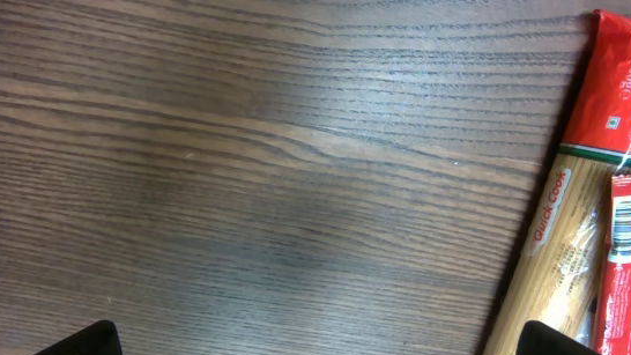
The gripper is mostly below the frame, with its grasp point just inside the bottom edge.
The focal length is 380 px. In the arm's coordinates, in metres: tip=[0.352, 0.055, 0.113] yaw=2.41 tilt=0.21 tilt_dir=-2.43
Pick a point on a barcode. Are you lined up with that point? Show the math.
Barcode: pixel (630, 227)
Spot straight below the gripper: (304, 216)
Error right in the image ≈ 0.152 m
Error up in the image ≈ 0.007 m (measured parallel to the ground, though from here the point appears below the landing spot)
Image right, in the arm's axes = (cos(yaw), sin(yaw)) = (cos(2.41), sin(2.41)) = (-0.744, 0.668)
Image up, in the arm's axes = (-sin(yaw), cos(yaw)) = (-0.668, -0.744)
Move = error right * image right + error up * image up = 0.152 * (-0.744, 0.668) + 0.007 * (-0.668, -0.744) = (-0.118, 0.096) m
New position = tip + move = (0.352, 0.055) + (-0.118, 0.096) = (0.234, 0.151) m
Distance to move = sqrt((-0.118)^2 + 0.096^2) = 0.152 m
Lined up (within 0.02 m)? 0.152 >= 0.02, so no
